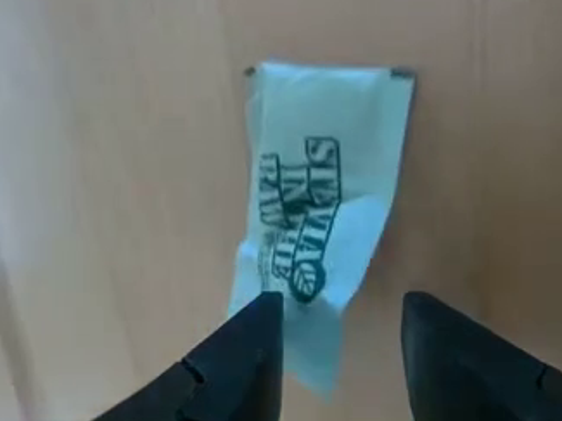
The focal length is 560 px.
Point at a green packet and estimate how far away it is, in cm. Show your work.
Position in the image: (325, 111)
Opposite edges: (303, 383), (333, 67)
Span in the image = sqrt((333 - 303)**2 + (383 - 67)**2) = 317 px
Real span ~ 6.3 cm
Distance = focal length * real span / span in the image = 560 * 6.3 / 317 = 11.1 cm
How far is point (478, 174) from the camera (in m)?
0.097
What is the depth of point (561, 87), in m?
0.087
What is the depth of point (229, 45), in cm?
11.2
